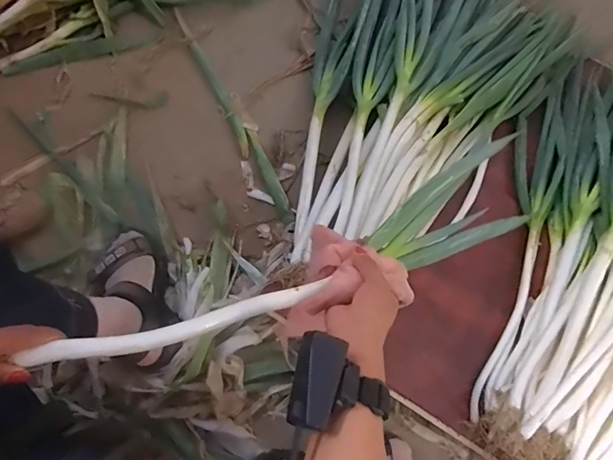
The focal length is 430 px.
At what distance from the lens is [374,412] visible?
32.7cm

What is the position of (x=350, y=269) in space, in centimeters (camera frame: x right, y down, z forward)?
(4.6, 4.2, 43.6)

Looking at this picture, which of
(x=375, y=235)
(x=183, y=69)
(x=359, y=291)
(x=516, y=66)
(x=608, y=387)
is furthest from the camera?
(x=183, y=69)

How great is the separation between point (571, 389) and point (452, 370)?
0.16m

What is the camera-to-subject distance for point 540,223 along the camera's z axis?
720 mm

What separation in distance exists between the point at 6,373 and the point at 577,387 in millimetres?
664

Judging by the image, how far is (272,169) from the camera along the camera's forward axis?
0.77 m

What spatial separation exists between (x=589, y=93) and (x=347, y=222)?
1.833 feet

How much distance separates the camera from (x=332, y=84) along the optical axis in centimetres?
79.9

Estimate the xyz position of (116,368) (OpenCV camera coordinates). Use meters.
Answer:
(-0.281, 0.207, 0.619)

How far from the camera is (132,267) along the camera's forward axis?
639 mm

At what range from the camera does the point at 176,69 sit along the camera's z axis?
0.86 m

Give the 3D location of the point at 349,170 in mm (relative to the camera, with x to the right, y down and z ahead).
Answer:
(69, -92, 694)

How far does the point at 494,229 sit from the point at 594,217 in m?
0.21

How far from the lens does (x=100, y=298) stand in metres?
0.56

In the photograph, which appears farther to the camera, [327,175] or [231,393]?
[327,175]

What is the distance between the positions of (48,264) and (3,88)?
38.2 cm

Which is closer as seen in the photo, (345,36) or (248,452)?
(248,452)

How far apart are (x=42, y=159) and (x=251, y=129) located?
381 mm

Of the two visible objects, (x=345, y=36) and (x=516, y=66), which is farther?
(x=345, y=36)

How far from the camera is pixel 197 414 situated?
61.6 cm

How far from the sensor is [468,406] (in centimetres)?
63.3

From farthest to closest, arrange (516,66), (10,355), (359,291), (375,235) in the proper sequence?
(516,66)
(375,235)
(359,291)
(10,355)
